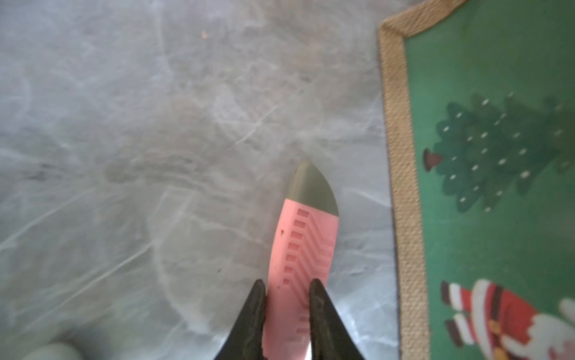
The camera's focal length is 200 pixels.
Suppose this picture is shown in an ordinary, unmirrored preview. Does the knife at (306,237) appear on the right or left side of the pouch at (498,218)? Left.
If this photo were placed immediately to the left of another photo, would the pouch at (498,218) be closer to the join than to this photo's outer edge? Yes.
